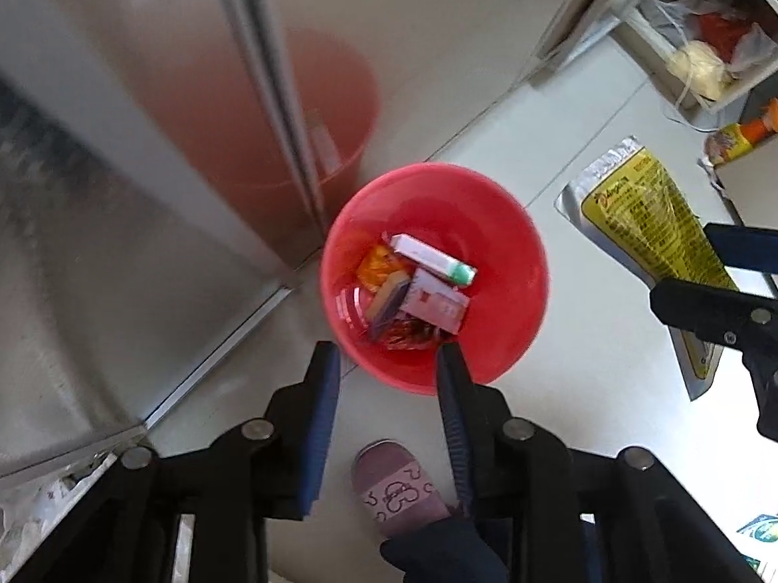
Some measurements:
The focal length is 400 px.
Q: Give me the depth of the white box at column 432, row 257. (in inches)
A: 19.1 in, roughly.
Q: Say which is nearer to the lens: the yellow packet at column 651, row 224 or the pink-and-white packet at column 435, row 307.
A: I'd say the yellow packet.
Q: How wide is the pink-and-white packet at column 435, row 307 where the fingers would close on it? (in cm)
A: About 5.4 cm across.
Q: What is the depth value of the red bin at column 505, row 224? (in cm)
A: It's about 40.0 cm away.
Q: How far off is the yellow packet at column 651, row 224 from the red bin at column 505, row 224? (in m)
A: That's roughly 0.284 m.
